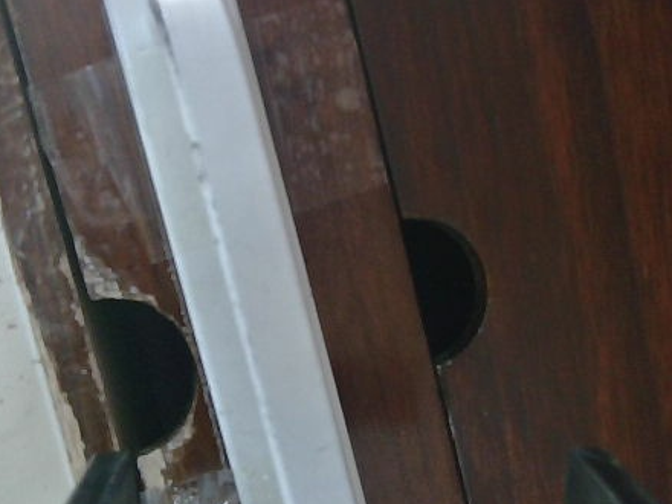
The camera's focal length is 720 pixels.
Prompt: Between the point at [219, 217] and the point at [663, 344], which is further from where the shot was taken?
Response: point at [663, 344]

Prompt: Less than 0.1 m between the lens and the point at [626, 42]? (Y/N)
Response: N

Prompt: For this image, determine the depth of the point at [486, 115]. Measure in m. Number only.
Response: 0.187

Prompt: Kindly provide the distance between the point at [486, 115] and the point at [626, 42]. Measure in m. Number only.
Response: 0.045

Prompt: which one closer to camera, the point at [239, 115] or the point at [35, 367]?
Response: point at [239, 115]

